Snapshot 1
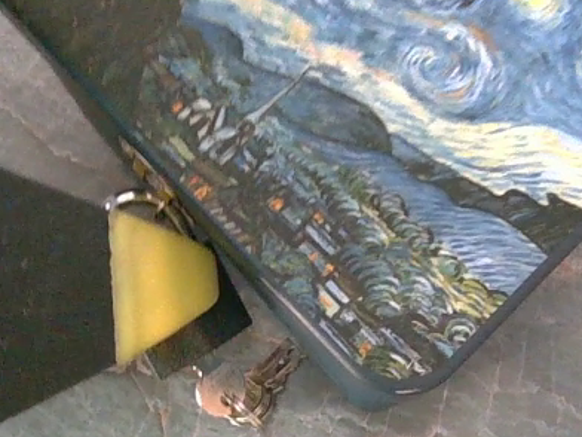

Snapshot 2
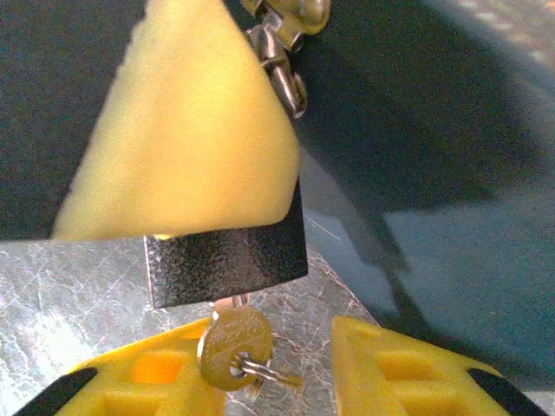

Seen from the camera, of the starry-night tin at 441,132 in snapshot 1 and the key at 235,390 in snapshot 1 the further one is the key.
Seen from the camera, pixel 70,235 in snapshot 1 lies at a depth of 13.2 cm.
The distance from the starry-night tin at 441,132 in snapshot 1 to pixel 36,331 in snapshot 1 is 10.1 cm.
